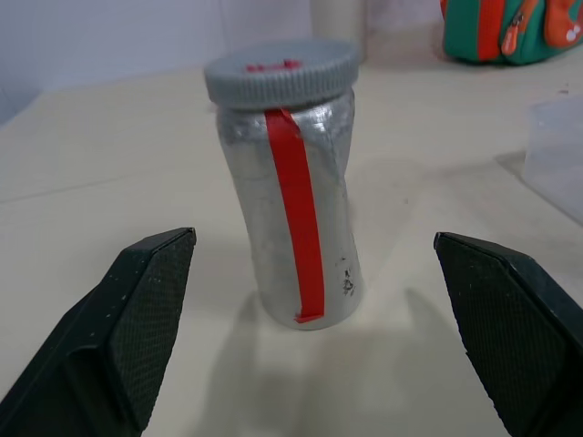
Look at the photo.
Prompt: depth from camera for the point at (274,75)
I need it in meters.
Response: Looks like 0.101 meters.

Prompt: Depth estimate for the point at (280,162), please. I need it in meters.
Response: Somewhere near 0.113 meters.

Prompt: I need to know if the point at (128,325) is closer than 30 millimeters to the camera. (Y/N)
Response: N

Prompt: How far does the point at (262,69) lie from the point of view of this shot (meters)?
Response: Roughly 0.105 meters from the viewpoint.

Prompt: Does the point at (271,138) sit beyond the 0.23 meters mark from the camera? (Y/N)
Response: N

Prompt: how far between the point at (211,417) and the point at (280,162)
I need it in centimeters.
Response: Close to 9.7 centimeters.

